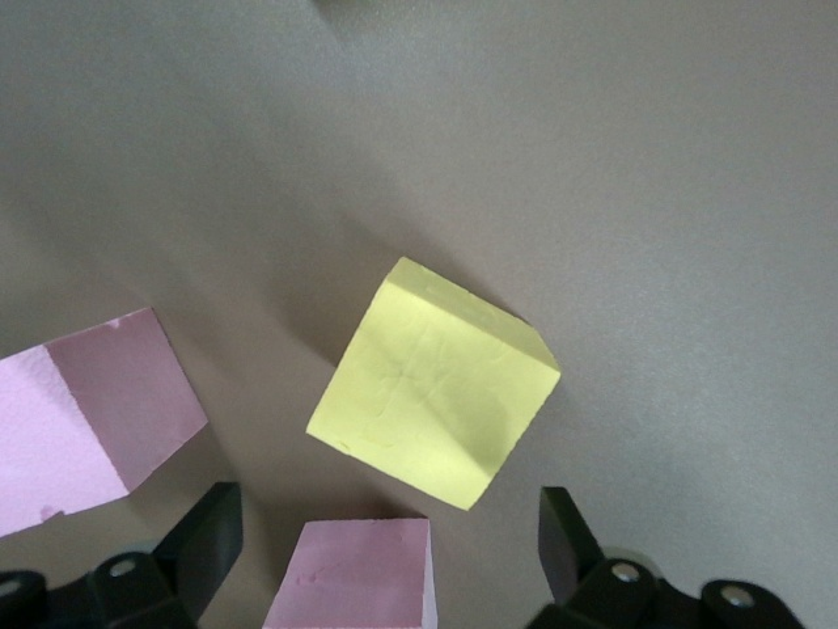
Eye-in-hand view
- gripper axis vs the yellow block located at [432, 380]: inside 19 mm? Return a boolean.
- False
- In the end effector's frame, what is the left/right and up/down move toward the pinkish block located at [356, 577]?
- 17 mm to the left; 48 mm down
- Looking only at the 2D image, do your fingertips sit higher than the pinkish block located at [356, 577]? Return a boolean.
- True
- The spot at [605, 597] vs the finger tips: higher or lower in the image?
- Lower
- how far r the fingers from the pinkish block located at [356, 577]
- 65 mm
